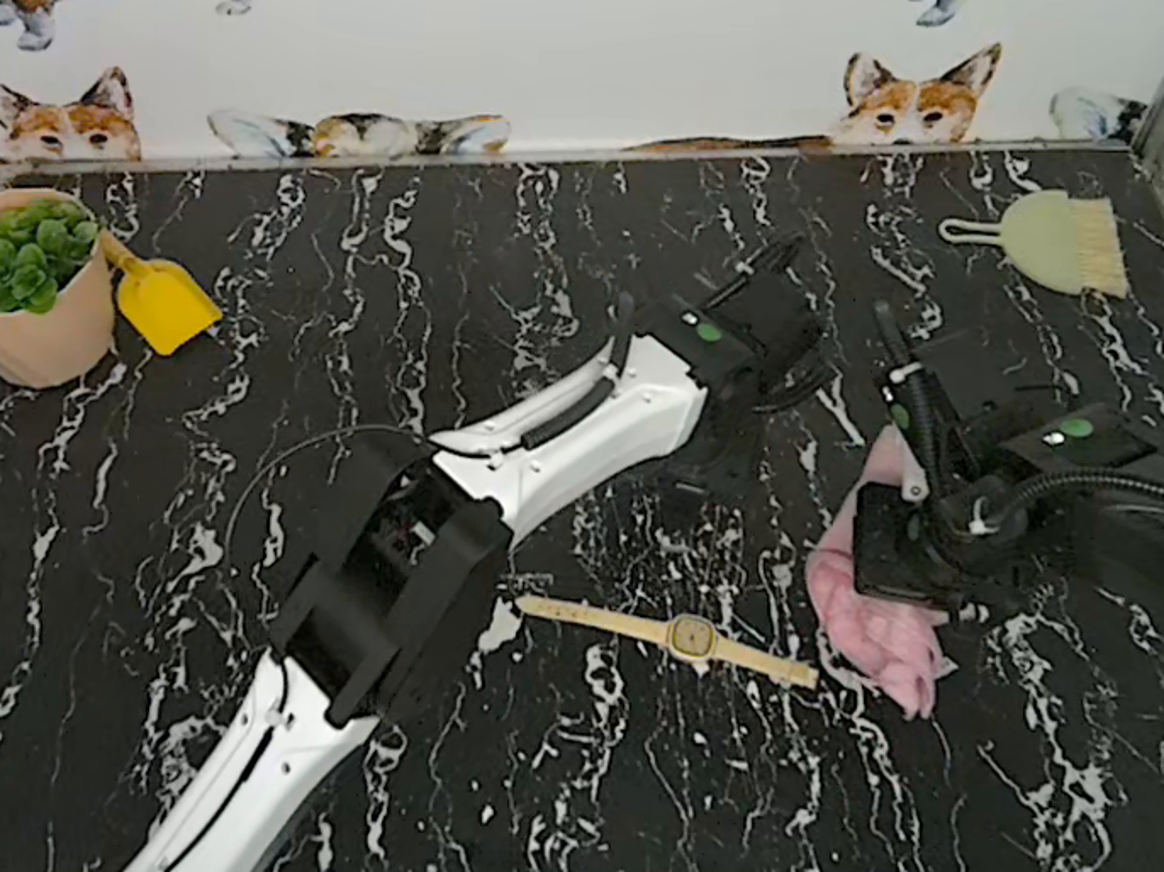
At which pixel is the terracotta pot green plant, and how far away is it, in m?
(27, 275), 0.967 m
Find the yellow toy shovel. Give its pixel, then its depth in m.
(160, 297), 1.120 m
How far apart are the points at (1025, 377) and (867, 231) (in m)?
0.195
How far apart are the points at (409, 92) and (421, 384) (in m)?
0.317
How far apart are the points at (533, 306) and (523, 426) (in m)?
0.469
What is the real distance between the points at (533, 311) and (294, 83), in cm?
33.4
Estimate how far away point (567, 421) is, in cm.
66.7
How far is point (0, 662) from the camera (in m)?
0.927
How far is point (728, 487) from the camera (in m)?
0.910
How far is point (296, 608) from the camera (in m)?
0.641
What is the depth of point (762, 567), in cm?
96.5
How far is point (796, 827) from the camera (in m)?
0.843
